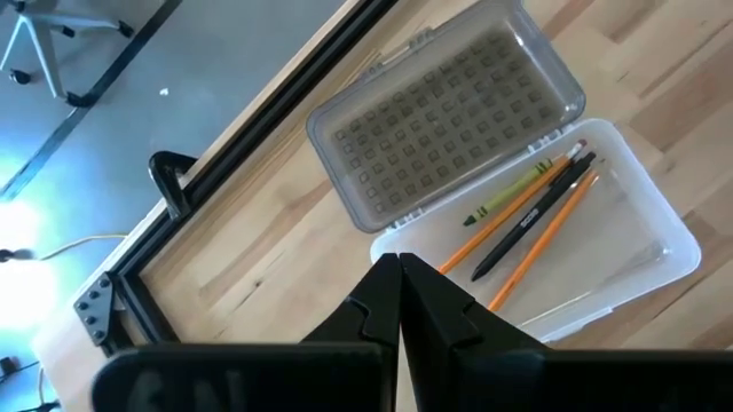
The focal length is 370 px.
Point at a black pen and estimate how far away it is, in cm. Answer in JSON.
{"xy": [578, 167], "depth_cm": 31.7}
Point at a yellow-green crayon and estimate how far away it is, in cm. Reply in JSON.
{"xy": [541, 167], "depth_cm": 32.5}
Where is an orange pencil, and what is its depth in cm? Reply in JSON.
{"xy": [541, 245], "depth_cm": 31.8}
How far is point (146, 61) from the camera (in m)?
1.575
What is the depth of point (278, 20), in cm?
139.8
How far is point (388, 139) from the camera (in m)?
0.364
